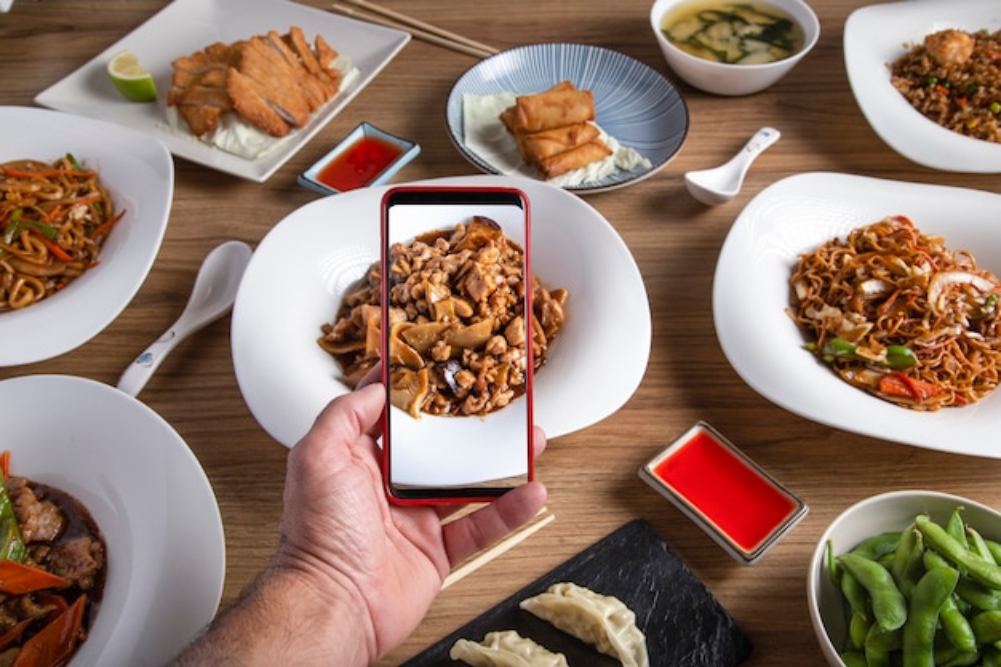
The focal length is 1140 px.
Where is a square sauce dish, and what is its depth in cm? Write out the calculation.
Position in the image: (725, 493)
Opposite edges: (664, 450), (784, 535)
Size in pixels = √((784 - 664)² + (535 - 450)²) = 147 px
Real size ≈ 8.7 cm
Depth = focal length × real size / size in pixels = 1140 × 8.7 / 147 = 67.5 cm
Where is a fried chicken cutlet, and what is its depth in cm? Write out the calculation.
Position in the image: (255, 82)
Opposite edges: (167, 96), (338, 71)
Size in pixels = √((338 - 167)² + (96 - 71)²) = 173 px
Real size ≈ 13.8 cm
Depth = focal length × real size / size in pixels = 1140 × 13.8 / 173 = 90.9 cm
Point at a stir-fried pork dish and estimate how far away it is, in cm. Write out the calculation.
Position in the image: (450, 322)
Opposite edges: (328, 351), (568, 293)
Size in pixels = √((568 - 328)² + (351 - 293)²) = 247 px
Real size ≈ 14.4 cm
Depth = focal length × real size / size in pixels = 1140 × 14.4 / 247 = 66.5 cm
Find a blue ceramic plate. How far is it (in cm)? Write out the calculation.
Position in the image: (613, 88)
Opposite edges: (462, 75), (686, 123)
Size in pixels = √((686 - 462)² + (123 - 75)²) = 229 px
Real size ≈ 19.2 cm
Depth = focal length × real size / size in pixels = 1140 × 19.2 / 229 = 95.6 cm
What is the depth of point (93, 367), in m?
0.756
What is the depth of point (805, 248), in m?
0.794
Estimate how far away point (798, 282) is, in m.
0.766
